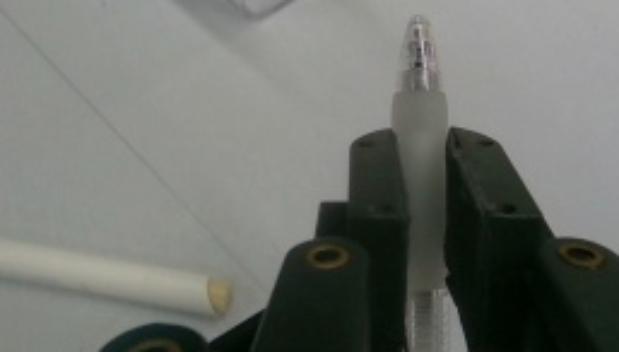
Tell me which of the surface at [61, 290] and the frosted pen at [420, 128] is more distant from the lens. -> Farther: the surface at [61, 290]
